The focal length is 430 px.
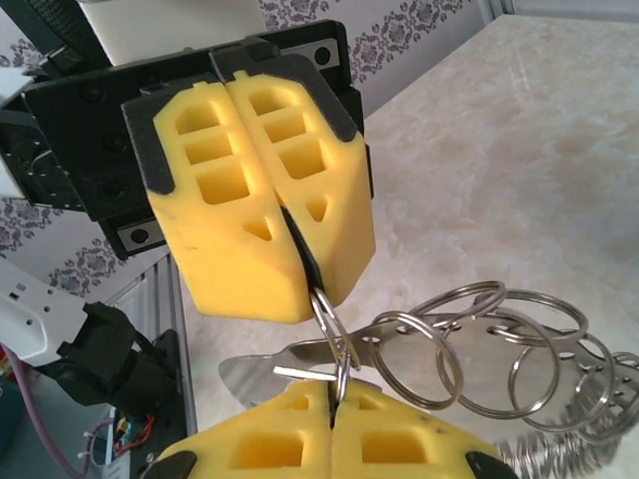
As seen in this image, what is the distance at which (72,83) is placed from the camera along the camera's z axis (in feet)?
0.388

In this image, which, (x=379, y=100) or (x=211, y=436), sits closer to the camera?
(x=211, y=436)

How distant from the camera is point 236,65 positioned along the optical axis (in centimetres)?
11.9

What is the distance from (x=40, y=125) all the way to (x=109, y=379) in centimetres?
38.7

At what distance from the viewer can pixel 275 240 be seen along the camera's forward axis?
0.275 ft

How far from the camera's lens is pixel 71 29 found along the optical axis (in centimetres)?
18.0

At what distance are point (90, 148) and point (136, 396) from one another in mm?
423

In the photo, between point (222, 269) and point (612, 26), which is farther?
point (612, 26)

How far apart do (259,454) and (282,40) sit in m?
0.126

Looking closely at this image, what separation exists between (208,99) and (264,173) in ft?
0.100

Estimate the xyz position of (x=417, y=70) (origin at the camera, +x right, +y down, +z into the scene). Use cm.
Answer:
(17.9, -30.9, 77.3)

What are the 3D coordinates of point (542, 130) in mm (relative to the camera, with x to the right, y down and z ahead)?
(256, -125, 481)

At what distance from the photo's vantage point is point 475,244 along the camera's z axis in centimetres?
42.4

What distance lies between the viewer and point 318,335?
0.457 metres

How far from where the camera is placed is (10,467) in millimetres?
594

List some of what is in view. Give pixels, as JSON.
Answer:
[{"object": "keyring", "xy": [327, 331]}, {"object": "wire coil", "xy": [558, 446]}, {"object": "keys", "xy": [282, 366]}]

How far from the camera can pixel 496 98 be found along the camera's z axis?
0.571 meters

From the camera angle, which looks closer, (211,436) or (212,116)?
(211,436)
